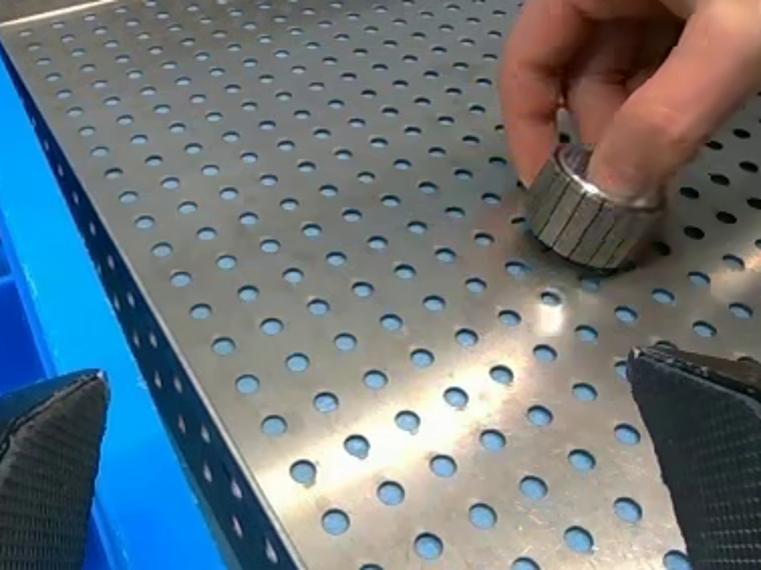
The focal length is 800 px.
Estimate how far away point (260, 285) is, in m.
0.233
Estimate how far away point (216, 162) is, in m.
0.275
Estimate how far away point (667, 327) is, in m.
0.223
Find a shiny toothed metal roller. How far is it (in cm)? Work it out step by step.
Pixel: (598, 230)
Edge pixels: (535, 177), (642, 246)
Apparent size = √((642 − 535)² + (246 − 177)²) = 127 px
Actual size ≈ 3.7 cm
Depth = focal length × actual size / apparent size = 800 × 3.7 / 127 = 23.3 cm
